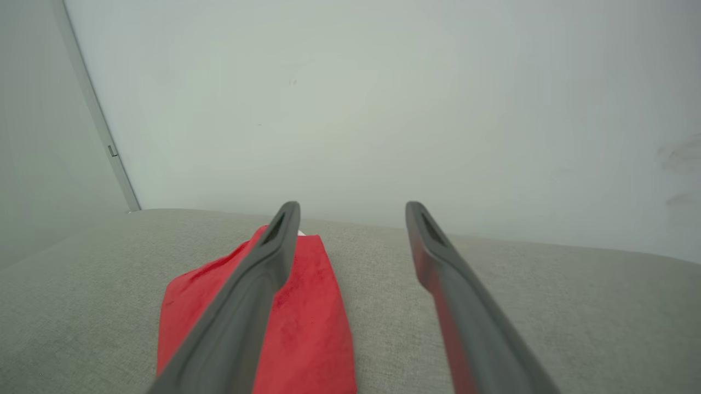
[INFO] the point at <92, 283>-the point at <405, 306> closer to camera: the point at <405, 306>
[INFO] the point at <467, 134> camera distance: 52.5 centimeters
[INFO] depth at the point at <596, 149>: 47.0 centimeters
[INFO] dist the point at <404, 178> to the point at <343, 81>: 24.4 centimeters
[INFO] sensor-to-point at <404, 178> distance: 59.3 centimeters
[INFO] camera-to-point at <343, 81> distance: 55.7 centimeters
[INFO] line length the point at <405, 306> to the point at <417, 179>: 35.0 centimeters
